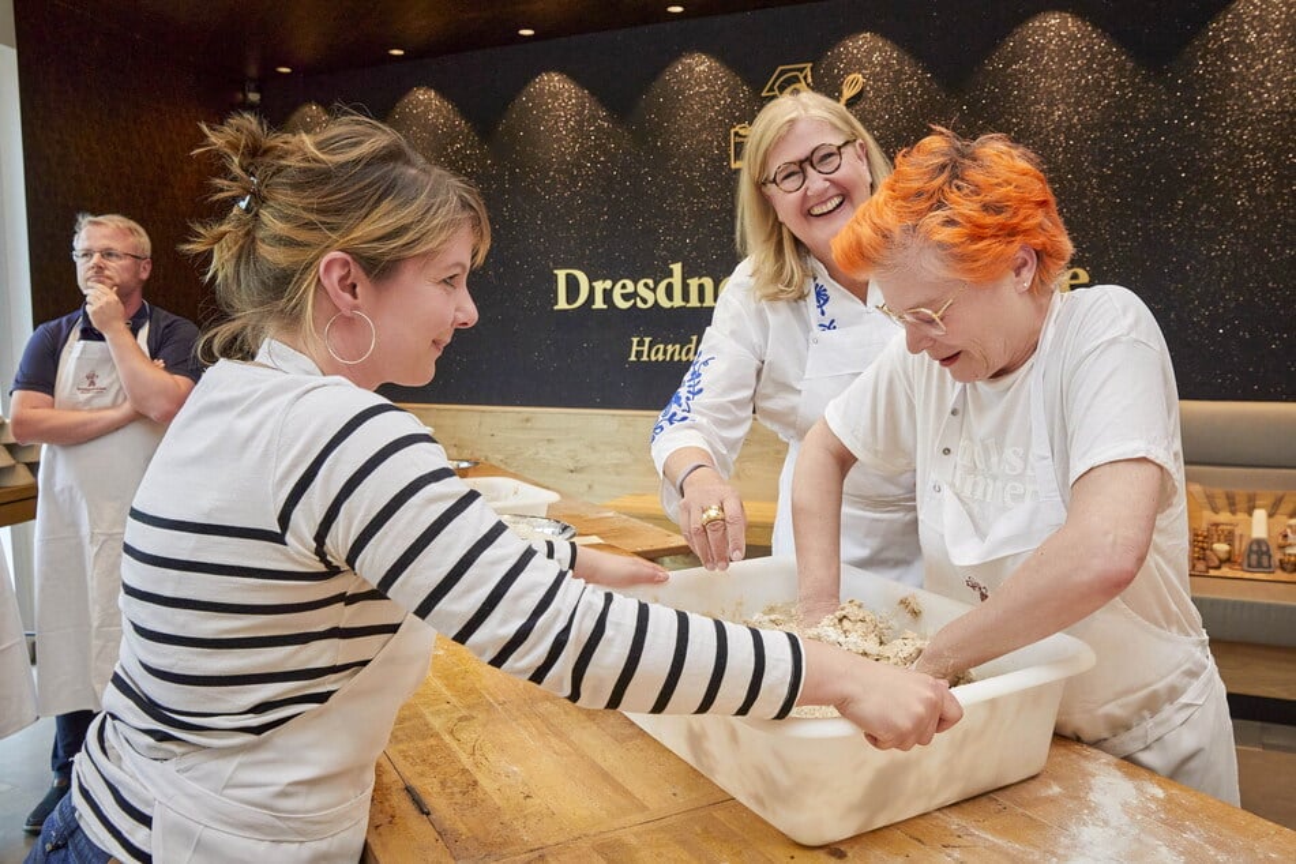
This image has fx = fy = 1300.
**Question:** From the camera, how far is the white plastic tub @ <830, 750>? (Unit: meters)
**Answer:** 1.290 m

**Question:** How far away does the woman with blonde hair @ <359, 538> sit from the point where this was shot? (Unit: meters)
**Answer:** 1.231 m

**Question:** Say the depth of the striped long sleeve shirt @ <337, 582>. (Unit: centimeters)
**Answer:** 129.7 cm

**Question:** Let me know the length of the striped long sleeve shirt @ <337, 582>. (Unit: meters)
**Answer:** 0.667 m

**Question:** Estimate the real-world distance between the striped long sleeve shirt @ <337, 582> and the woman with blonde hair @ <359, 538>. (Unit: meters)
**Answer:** 0.090 m

